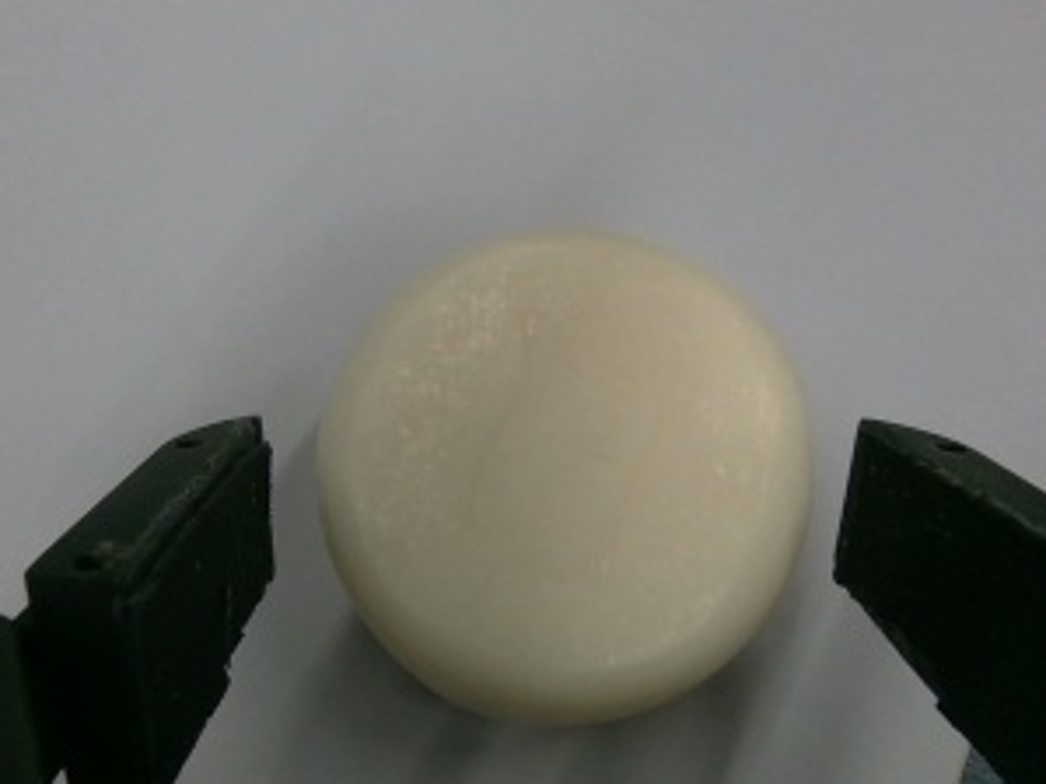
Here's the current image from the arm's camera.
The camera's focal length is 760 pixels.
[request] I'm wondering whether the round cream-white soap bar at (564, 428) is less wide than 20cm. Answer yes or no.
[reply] Yes.
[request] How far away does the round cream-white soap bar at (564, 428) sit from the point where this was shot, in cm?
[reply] Approx. 9.6cm.
